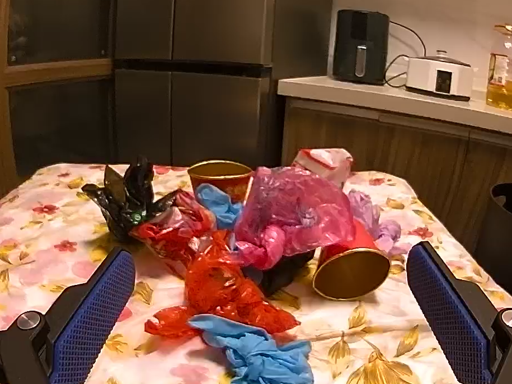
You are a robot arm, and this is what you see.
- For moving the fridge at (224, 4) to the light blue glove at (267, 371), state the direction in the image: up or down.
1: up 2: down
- 2
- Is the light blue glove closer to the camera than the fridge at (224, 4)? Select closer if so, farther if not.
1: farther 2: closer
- 2
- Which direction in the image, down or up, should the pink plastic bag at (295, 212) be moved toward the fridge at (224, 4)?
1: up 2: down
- 1
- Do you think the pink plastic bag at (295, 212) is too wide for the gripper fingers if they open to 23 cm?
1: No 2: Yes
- 1
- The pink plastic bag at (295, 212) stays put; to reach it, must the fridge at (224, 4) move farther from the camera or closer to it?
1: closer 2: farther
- 1
